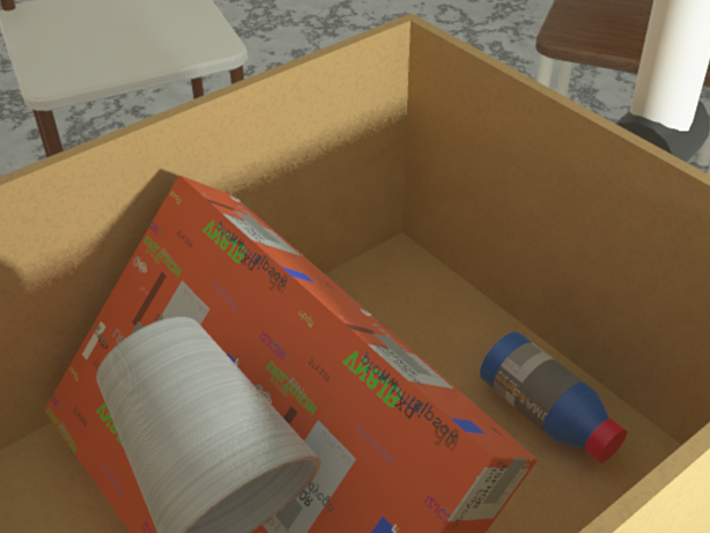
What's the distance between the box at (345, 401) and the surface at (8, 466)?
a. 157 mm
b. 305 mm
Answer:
b
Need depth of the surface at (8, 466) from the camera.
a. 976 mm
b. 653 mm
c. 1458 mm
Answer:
b
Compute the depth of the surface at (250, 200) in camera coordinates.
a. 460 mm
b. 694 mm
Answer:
b
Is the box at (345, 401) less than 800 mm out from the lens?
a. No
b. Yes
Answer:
b
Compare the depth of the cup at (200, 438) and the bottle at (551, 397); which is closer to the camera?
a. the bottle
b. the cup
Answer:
b
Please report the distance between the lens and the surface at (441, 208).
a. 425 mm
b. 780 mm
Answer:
b
